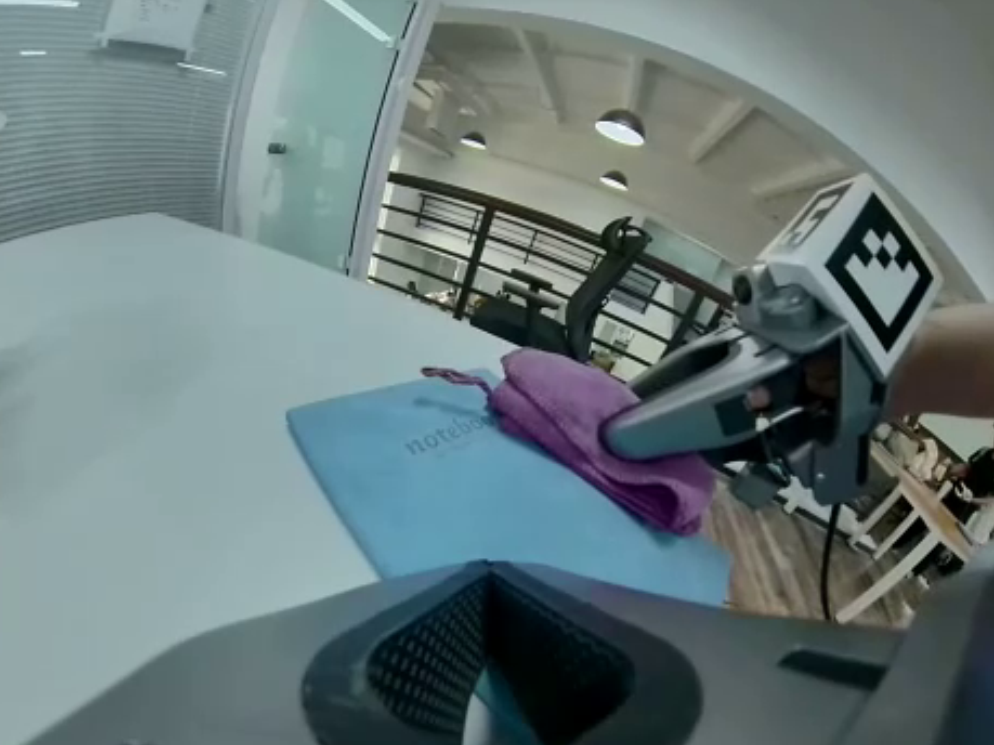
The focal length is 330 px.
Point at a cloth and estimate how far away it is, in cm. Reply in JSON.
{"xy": [557, 403], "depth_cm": 17.7}
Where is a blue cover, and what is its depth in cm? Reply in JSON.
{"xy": [416, 468], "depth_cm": 15.1}
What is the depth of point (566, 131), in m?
3.798
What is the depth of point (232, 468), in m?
0.124
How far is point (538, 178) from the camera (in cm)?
422.0
